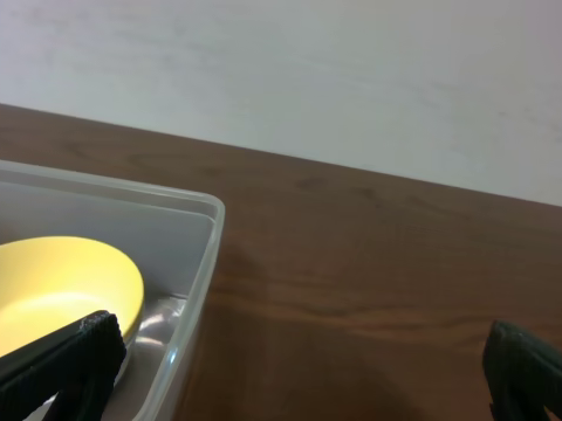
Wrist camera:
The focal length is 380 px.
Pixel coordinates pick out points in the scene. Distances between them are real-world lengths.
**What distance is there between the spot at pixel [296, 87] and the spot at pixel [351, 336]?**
38.3 cm

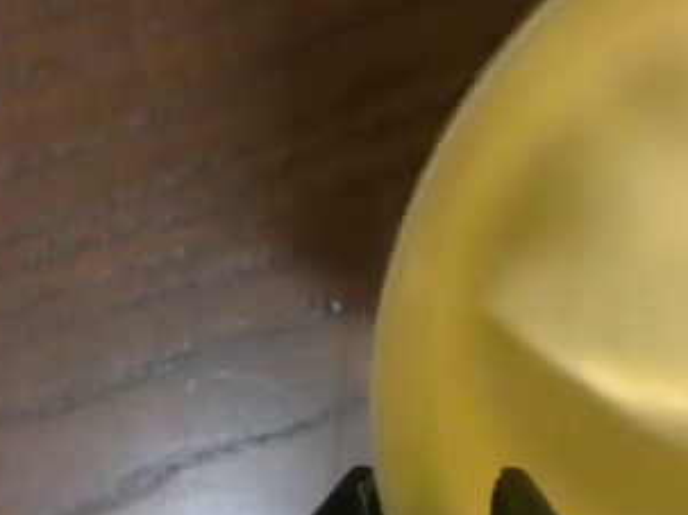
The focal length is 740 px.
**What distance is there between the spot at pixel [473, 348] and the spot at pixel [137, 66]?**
6.8 cm

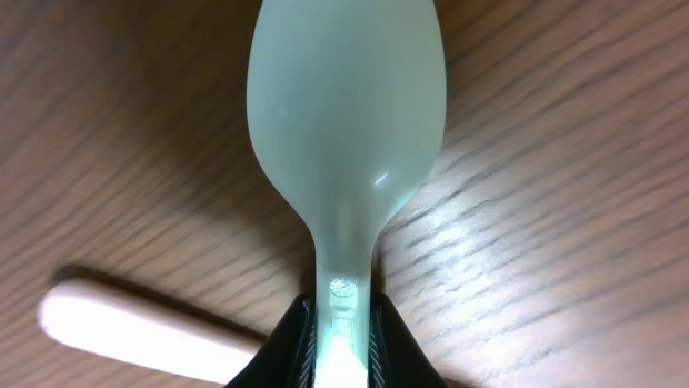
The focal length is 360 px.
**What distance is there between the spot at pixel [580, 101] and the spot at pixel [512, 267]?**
4.0 cm

